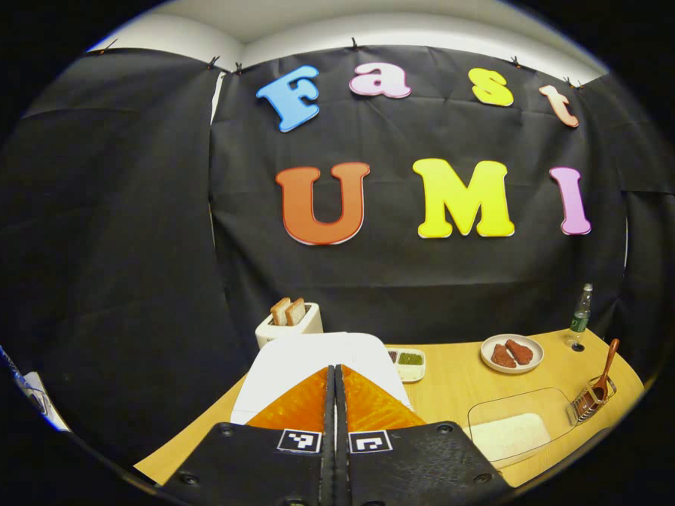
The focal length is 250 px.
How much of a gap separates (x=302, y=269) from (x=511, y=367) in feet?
2.515

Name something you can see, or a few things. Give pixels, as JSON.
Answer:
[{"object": "white rice cooker", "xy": [315, 356]}]

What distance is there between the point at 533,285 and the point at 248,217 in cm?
113.4

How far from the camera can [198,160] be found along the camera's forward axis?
748 mm

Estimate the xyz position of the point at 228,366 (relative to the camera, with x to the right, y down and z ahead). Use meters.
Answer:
(-0.447, 0.517, 0.804)

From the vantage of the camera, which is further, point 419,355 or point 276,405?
point 419,355

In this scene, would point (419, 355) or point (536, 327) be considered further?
point (536, 327)

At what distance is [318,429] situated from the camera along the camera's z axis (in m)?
0.074

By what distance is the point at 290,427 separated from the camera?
7.5 cm

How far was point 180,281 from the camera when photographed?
68.7cm

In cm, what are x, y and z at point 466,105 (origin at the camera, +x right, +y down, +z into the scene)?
(50.2, -67.3, 67.5)

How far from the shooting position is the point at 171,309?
642mm

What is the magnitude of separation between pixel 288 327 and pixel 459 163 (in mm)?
812

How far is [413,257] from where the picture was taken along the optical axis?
31.03 inches

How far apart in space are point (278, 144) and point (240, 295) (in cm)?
68.2

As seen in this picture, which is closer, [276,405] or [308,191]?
[276,405]

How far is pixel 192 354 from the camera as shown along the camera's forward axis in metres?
0.679

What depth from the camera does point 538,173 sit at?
2.145 feet
